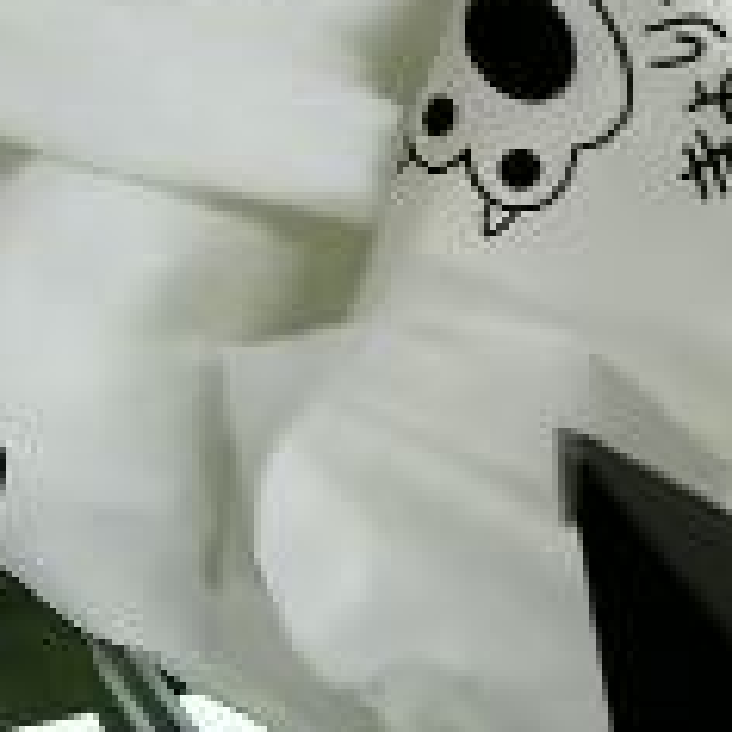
The camera sees the point at (400, 15) at a depth of 28.3 cm.
The distance between the camera and the point at (611, 158) comes out to 28.2 cm.
Straight-line distance, the point at (226, 102) to the point at (313, 183): 2.4 cm.
The z-distance from the camera to the point at (313, 183) is 27.9 cm.
The point at (400, 15) and the point at (611, 158) sit about 4.8 cm from each other.
